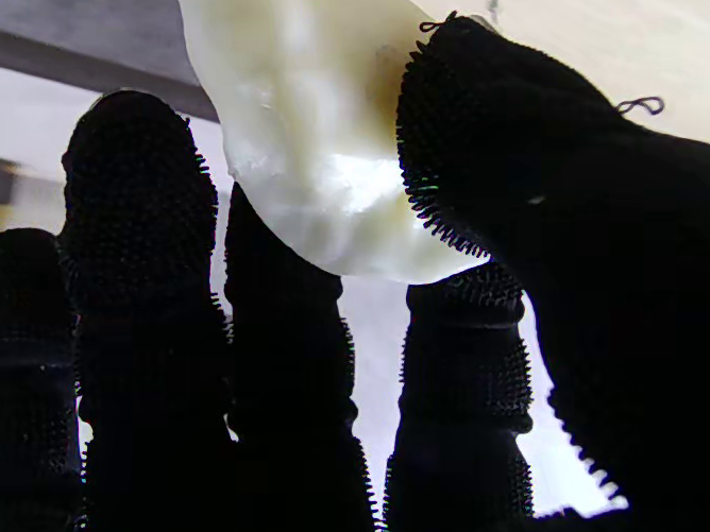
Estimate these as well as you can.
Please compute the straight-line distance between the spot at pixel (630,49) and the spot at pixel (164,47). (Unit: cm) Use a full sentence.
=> The segment joining the spot at pixel (630,49) and the spot at pixel (164,47) has a length of 34.6 cm.
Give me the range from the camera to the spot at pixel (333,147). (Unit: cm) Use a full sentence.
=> The spot at pixel (333,147) is at a depth of 8.8 cm.
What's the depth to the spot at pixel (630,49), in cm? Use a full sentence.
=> The z-distance from the camera to the spot at pixel (630,49) is 44.8 cm.
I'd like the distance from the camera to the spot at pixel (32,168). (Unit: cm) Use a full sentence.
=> Looking through the camera, the spot at pixel (32,168) is about 32.4 cm away.
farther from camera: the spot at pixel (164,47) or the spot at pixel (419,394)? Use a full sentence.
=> Of the two, the spot at pixel (164,47) and the spot at pixel (419,394), the farther is the spot at pixel (164,47).
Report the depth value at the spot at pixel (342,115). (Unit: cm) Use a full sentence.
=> Looking through the camera, the spot at pixel (342,115) is about 8.6 cm away.
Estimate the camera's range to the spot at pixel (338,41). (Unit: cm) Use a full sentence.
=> The distance between the camera and the spot at pixel (338,41) comes out to 8.5 cm.
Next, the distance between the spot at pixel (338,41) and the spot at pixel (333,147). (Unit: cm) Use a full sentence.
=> From the spot at pixel (338,41) to the spot at pixel (333,147) it is 1.6 cm.
